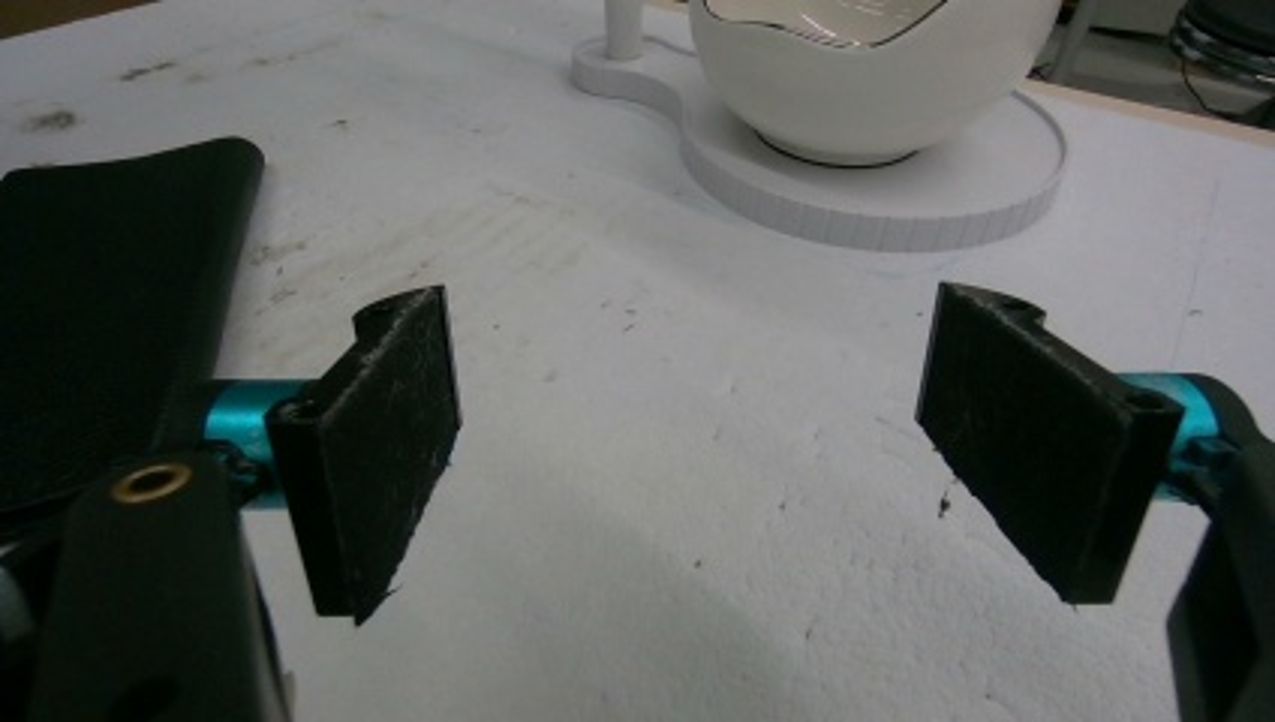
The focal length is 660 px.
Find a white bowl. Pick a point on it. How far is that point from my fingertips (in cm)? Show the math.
Where the fingertips would meet: pixel (688, 398), depth ≈ 11.2 cm
White bowl: pixel (855, 79), depth ≈ 21.9 cm
Ahead = object depth - fingertip depth = 21.9 - 11.2 = 10.7 cm
Right of the fingertips ≈ 6.5 cm
Down from the fingertips ≈ -10.1 cm
Straight-line distance = √(ahead² + right² + down²) = √(10.7² + 6.5² + (-10.1)²) = 16.1 cm
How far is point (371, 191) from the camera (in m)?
0.288
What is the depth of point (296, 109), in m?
0.353
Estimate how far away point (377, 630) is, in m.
0.148
